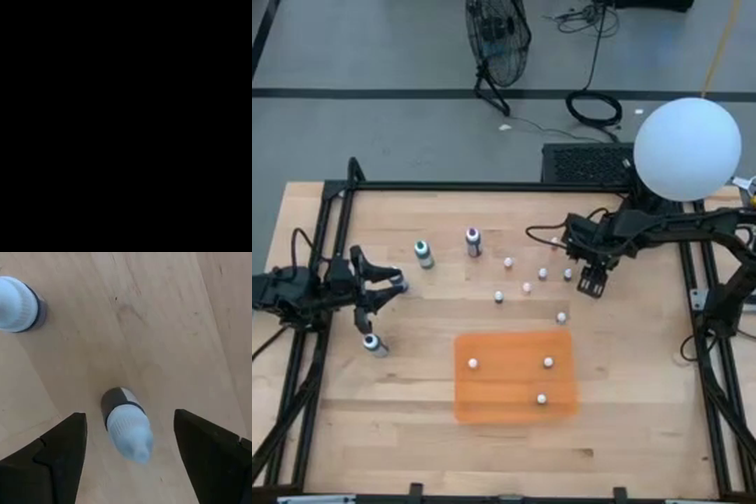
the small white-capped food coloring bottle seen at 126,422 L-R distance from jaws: 0.2 inches to the left
